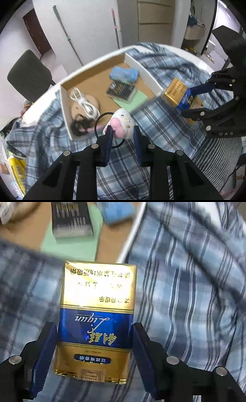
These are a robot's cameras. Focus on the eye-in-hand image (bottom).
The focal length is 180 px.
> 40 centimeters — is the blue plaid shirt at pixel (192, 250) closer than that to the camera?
Yes
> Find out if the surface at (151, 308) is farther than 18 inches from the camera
No
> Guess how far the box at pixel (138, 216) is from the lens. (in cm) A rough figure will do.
21 centimeters
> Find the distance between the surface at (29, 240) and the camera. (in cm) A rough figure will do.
22 centimeters
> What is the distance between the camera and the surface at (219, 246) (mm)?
226 millimeters
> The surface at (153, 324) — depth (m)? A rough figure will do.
0.22 meters
